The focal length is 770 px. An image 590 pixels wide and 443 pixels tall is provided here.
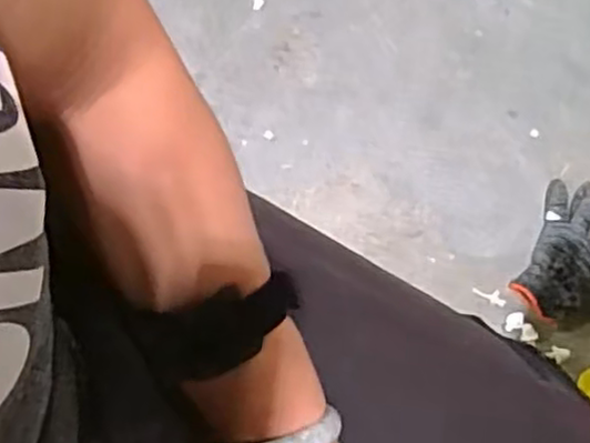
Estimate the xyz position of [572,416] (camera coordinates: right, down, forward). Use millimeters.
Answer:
(164, 114, 453)

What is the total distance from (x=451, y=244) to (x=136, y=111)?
659 mm

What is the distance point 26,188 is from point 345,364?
250 millimetres

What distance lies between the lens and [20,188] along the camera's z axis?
21.6cm

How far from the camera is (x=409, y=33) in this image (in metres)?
0.972

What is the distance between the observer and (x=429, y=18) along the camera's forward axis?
978 millimetres

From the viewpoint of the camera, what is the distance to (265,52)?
0.971m

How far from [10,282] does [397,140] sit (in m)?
0.773

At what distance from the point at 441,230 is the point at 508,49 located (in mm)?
263

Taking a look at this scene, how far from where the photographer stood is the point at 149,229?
0.345 meters

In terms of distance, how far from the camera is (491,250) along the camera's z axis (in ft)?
3.025

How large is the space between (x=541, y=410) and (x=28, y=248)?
324mm

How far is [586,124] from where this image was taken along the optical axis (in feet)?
3.152

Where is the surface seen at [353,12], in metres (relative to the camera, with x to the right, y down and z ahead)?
(0.076, -0.271, 0.979)

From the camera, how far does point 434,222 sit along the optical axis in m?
0.934

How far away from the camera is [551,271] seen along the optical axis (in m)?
0.909

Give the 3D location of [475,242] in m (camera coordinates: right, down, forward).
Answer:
(0.220, 0.024, 0.927)
